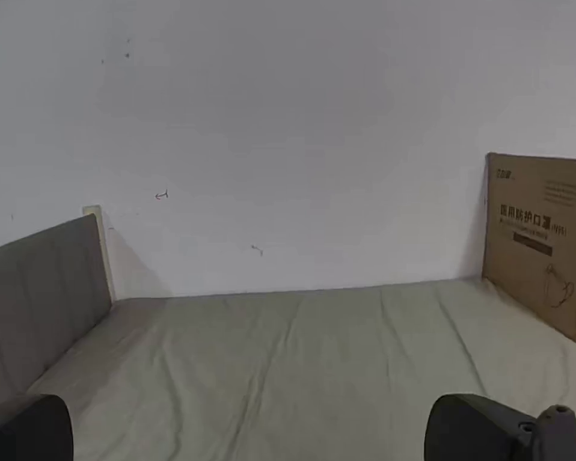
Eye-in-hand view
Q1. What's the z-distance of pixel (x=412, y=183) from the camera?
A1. 121.2 centimetres

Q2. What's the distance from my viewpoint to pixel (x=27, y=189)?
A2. 112.0 centimetres

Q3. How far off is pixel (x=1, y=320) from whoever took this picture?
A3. 57.2 centimetres

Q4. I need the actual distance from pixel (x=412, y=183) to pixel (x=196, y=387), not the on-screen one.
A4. 99.2 centimetres

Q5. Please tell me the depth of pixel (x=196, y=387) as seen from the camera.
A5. 68.2 centimetres

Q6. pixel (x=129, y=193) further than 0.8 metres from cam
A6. yes

